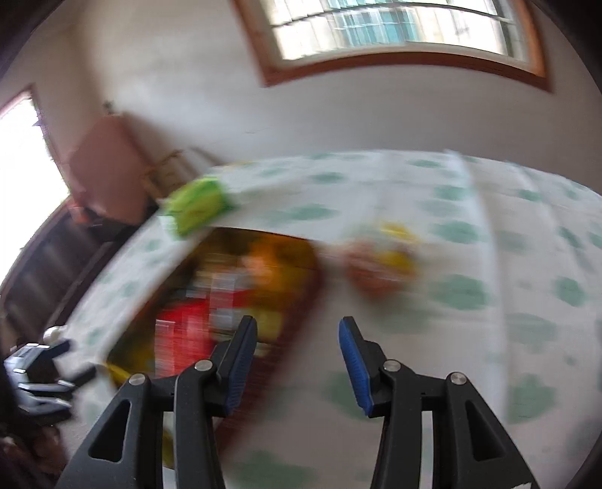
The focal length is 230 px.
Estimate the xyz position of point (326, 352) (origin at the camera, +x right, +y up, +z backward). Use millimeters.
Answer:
(25, -80, -187)

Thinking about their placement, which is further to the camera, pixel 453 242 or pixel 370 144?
pixel 370 144

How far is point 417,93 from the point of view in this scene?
28.71 inches

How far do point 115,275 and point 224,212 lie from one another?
303mm

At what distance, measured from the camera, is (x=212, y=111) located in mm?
1219

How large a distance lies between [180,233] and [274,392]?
341mm

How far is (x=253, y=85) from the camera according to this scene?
1.005 metres

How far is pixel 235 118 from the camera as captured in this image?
1.210 metres

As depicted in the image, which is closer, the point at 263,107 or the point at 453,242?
the point at 453,242

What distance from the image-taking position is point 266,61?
892mm

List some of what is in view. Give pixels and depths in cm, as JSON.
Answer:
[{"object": "snack bag", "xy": [380, 267], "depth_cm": 21.1}]

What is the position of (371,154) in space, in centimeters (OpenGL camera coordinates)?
(16.4, 23.1, -45.2)

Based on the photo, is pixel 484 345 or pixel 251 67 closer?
pixel 484 345

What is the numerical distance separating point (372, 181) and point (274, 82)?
102.4 centimetres

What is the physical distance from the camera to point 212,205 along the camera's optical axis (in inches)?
15.75

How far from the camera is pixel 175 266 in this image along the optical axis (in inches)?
10.26

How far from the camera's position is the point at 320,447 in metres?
0.130

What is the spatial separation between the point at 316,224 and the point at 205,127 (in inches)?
58.81
